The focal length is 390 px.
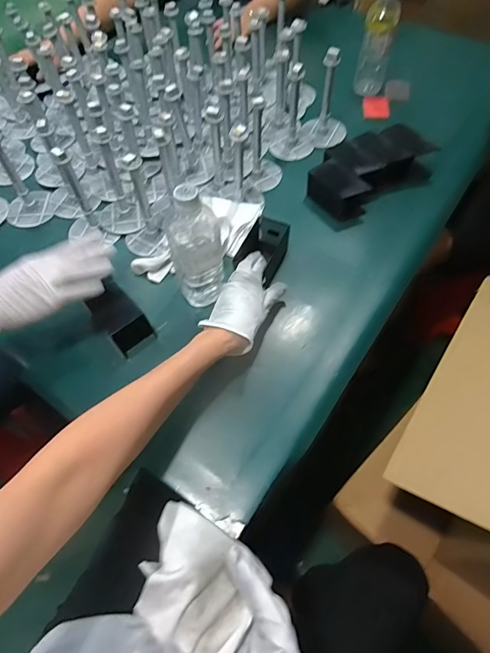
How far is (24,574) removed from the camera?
0.29 m

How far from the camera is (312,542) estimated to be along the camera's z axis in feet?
3.38

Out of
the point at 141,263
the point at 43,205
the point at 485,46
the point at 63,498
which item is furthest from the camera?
the point at 485,46

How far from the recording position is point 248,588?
37.2 cm

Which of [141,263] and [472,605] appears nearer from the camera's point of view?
[141,263]

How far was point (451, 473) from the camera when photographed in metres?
0.58

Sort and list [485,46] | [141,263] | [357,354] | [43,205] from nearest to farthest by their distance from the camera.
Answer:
[357,354] < [141,263] < [43,205] < [485,46]

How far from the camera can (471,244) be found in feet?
3.18

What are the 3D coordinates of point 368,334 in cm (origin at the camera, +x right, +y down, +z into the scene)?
(18.9, 1.2, 60.5)

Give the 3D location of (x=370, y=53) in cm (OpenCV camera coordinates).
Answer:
(26.5, -57.7, 82.9)

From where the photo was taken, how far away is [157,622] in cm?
35.8

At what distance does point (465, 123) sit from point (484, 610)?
3.130ft

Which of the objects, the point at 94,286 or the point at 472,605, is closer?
the point at 94,286

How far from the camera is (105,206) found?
29.30 inches

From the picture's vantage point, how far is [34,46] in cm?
77.7

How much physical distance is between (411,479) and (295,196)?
53.0 centimetres

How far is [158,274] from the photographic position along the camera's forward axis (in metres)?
0.65

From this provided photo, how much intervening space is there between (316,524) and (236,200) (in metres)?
0.84

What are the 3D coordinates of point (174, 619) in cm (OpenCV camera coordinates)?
(-6.3, 26.0, 35.3)

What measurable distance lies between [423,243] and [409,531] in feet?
1.84

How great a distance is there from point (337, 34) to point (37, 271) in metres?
1.34

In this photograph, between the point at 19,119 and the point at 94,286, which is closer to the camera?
the point at 94,286

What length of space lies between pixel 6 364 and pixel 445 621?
0.88 meters
